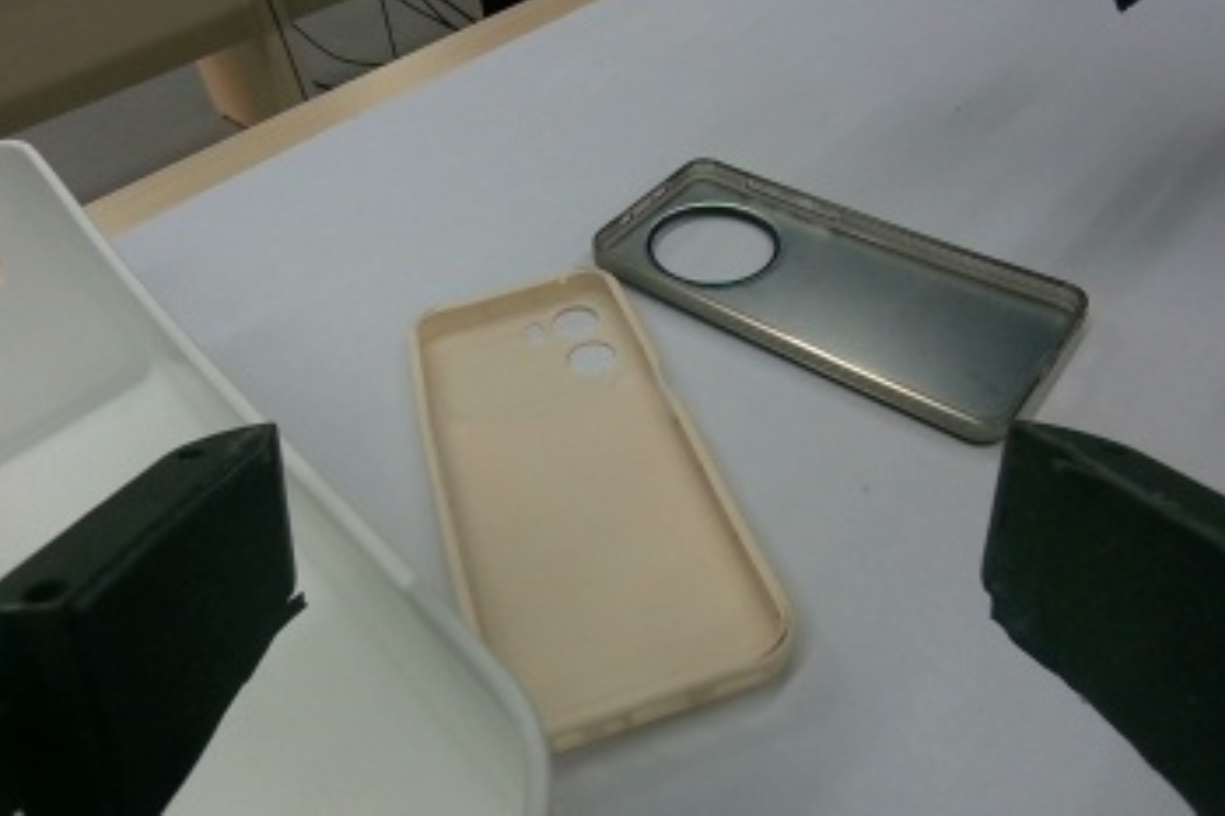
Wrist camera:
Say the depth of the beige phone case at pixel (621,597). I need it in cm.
approx. 20.9 cm
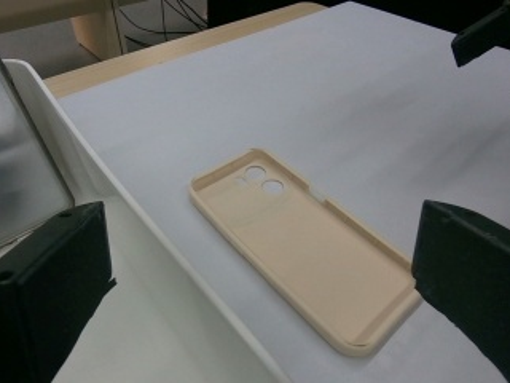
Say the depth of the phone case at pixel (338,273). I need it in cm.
approx. 22.9 cm
